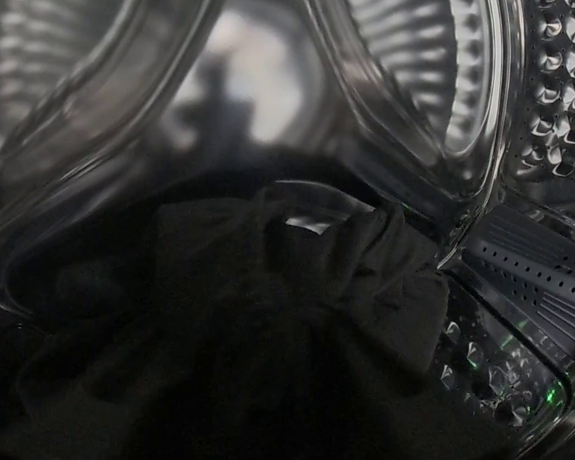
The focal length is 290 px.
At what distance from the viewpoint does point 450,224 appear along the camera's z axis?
254 mm

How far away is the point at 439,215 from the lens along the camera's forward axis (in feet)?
0.800

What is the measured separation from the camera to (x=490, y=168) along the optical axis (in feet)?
0.805

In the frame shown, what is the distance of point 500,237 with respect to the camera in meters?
0.224
